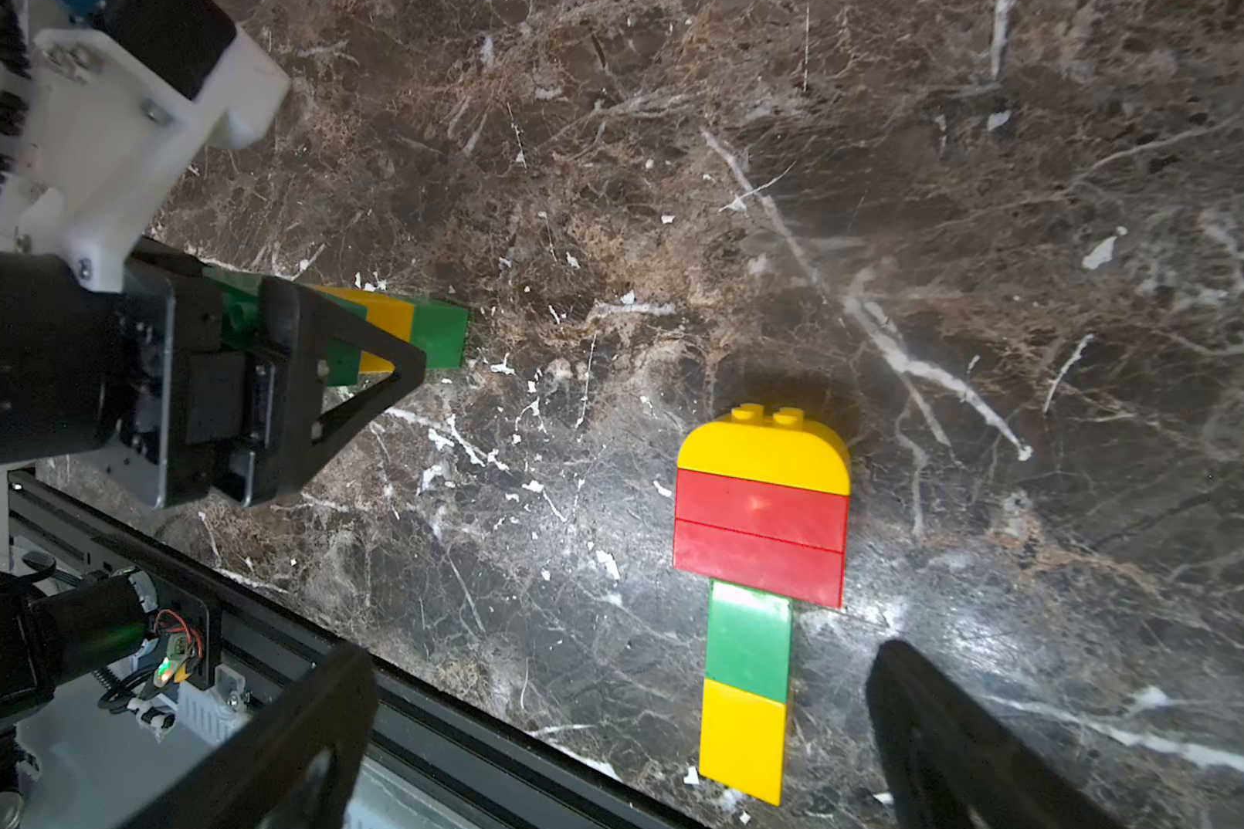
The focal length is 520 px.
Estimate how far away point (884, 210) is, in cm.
20.1
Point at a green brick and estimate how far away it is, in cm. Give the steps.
Pixel: (750, 620)
Edge pixels: (746, 691), (751, 589)
Size in the image = sqrt((751 - 746)**2 + (691 - 589)**2) = 102 px
Physical size ~ 3.7 cm
Depth = focal length * physical size / size in the image = 520 * 3.7 / 102 = 18.9 cm
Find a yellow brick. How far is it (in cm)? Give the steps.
Pixel: (744, 722)
Edge pixels: (738, 789), (746, 692)
Size in the image = sqrt((746 - 738)**2 + (789 - 692)**2) = 97 px
Physical size ~ 3.7 cm
Depth = focal length * physical size / size in the image = 520 * 3.7 / 97 = 19.8 cm
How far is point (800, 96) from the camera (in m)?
0.212
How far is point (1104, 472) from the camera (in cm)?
17.6
